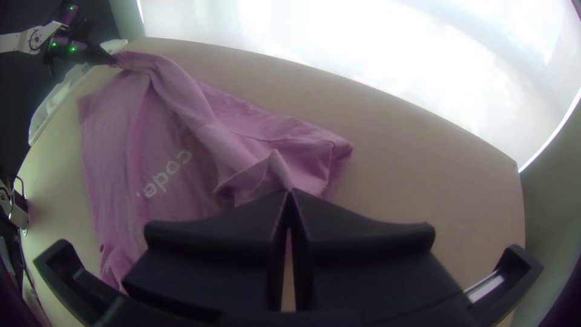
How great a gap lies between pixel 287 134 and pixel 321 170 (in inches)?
2.53

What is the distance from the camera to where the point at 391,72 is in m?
0.516

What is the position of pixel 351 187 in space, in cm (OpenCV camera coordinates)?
(7.1, 5.7, 23.3)

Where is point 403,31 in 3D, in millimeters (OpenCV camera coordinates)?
(284, -271, 416)

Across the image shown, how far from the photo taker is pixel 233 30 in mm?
666

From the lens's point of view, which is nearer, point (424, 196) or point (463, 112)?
point (424, 196)

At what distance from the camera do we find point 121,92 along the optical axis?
1.132ft

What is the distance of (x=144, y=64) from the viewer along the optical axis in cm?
34.3

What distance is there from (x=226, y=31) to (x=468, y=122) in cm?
88.5

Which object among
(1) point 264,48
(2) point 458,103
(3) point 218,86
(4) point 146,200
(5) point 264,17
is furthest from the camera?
(1) point 264,48

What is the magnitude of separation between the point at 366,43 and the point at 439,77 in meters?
0.226

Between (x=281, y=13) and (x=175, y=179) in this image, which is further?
(x=281, y=13)

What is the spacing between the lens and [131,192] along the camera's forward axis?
21.0 centimetres

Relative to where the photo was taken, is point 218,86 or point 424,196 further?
point 218,86

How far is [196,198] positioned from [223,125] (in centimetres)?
10.0

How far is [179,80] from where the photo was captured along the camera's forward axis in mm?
289

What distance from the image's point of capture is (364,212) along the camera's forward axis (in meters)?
0.213

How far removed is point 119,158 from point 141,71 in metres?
0.218

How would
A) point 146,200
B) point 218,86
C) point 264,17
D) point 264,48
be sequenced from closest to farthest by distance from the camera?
point 146,200
point 218,86
point 264,17
point 264,48

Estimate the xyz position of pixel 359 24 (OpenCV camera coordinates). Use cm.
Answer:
(18.0, -30.1, 46.7)

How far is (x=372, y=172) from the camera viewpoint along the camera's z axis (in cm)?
24.5

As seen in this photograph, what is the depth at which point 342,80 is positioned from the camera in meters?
0.358

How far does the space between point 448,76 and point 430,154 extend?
32.7cm
